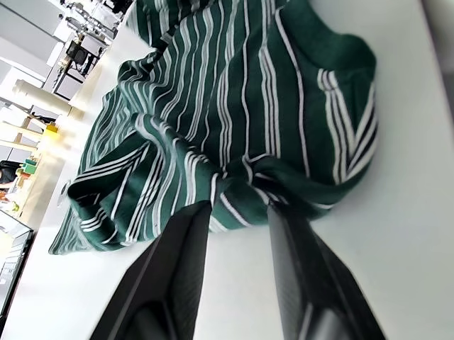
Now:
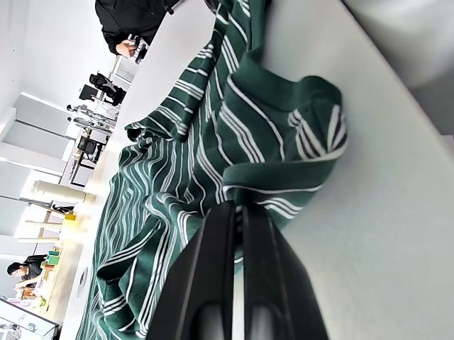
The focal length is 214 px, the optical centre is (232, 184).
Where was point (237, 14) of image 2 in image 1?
out of view
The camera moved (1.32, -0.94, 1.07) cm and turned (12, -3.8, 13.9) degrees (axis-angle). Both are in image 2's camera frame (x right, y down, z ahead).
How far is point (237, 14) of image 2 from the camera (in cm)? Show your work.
Match in image 1: out of view, so can't triangulate
Depth by eye ≈ 18.2 cm
